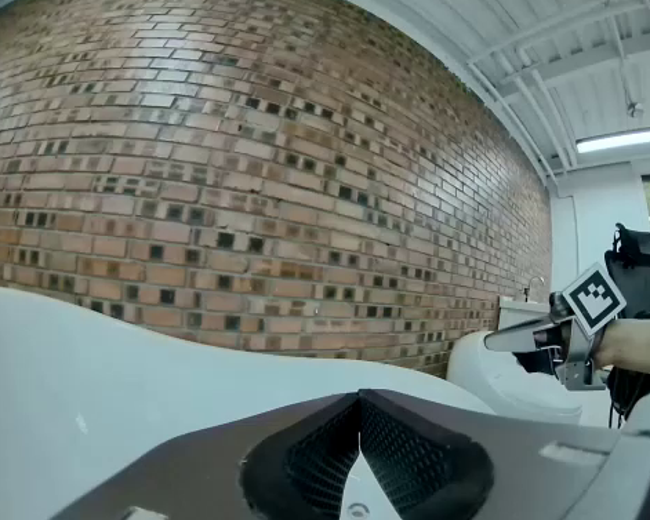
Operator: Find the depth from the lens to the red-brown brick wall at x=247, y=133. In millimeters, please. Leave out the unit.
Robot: 612
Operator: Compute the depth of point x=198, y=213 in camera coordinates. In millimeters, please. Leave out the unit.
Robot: 560
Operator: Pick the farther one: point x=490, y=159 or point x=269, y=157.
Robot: point x=490, y=159
